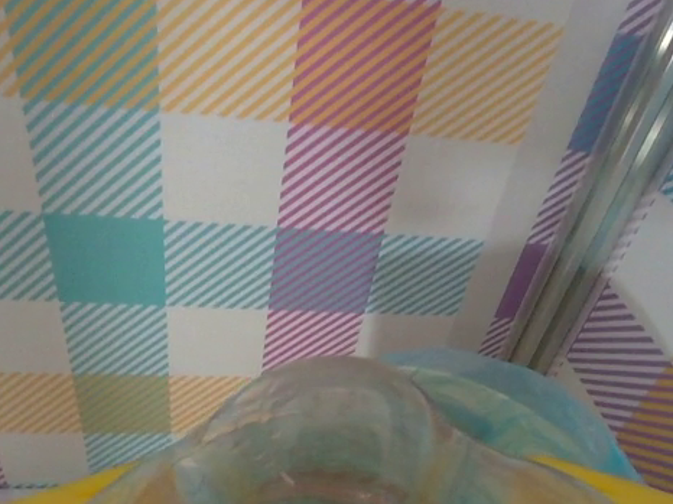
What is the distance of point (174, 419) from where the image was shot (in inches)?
22.42

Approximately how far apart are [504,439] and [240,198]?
0.262 m

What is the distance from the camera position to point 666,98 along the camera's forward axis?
0.393m

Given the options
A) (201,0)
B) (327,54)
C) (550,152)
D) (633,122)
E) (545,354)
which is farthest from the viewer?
(545,354)

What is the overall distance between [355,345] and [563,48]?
304 mm

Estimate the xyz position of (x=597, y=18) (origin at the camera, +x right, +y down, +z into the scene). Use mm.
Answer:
(174, -156, 383)

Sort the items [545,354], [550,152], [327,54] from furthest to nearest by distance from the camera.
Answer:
[545,354], [550,152], [327,54]

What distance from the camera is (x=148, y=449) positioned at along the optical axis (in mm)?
592

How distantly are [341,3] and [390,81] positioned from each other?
6.1 centimetres

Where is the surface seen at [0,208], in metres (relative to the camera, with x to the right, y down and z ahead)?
(-0.245, -0.032, 0.411)

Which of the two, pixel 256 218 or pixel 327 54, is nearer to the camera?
pixel 327 54

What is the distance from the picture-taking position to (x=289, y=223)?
44.9 centimetres

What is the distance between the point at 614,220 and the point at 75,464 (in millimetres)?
576

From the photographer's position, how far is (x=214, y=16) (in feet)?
1.160

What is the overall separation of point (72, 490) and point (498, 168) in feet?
1.349

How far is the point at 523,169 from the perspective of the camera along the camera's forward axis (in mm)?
447

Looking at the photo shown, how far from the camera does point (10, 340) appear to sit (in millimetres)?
484

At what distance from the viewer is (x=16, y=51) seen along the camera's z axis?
0.351m

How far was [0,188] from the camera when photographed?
40.2 cm

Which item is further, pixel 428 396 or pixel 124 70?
pixel 428 396

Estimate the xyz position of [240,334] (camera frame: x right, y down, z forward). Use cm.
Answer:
(-8.7, 7.5, 51.3)

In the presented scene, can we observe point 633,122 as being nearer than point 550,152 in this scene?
Yes

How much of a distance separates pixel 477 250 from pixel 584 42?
17.8 centimetres
